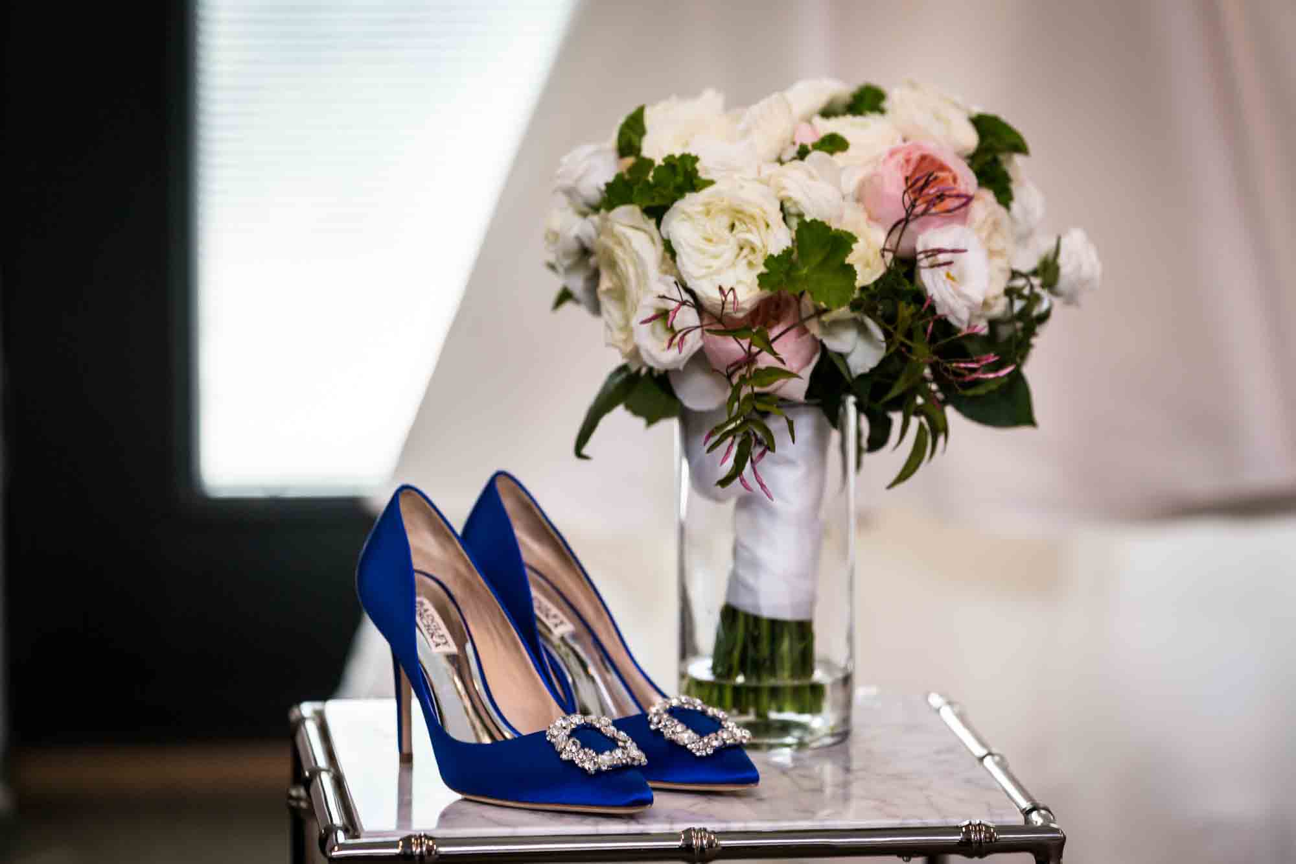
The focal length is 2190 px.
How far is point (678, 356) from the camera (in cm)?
109.9
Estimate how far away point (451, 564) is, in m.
1.195
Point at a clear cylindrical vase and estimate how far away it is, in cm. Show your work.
Position in the image: (770, 577)
Edges: (772, 746), (783, 406)
Apparent size = √((783 - 772)² + (746 - 406)²) = 340 px
Real size ≈ 18.2 cm
Distance = focal length · real size / apparent size = 2190 · 18.2 / 340 = 117.2 cm
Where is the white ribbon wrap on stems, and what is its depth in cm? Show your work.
Position in the image: (770, 522)
Edges: (770, 418), (783, 618)
Apparent size = √((783 - 770)² + (618 - 418)²) = 200 px
Real size ≈ 10.7 cm
Distance = focal length · real size / apparent size = 2190 · 10.7 / 200 = 117.2 cm
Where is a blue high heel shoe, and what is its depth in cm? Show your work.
Position in the image: (482, 678)
Edges: (370, 531), (586, 811)
Apparent size = √((586 - 370)² + (811 - 531)²) = 354 px
Real size ≈ 18.2 cm
Distance = focal length · real size / apparent size = 2190 · 18.2 / 354 = 112.6 cm
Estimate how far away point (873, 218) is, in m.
1.115
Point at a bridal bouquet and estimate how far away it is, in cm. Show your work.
Position in the image: (810, 273)
Edges: (561, 283), (1100, 268)
Apparent size = √((1100 - 561)² + (283 - 268)²) = 539 px
Real size ≈ 27.7 cm
Distance = focal length · real size / apparent size = 2190 · 27.7 / 539 = 112.5 cm
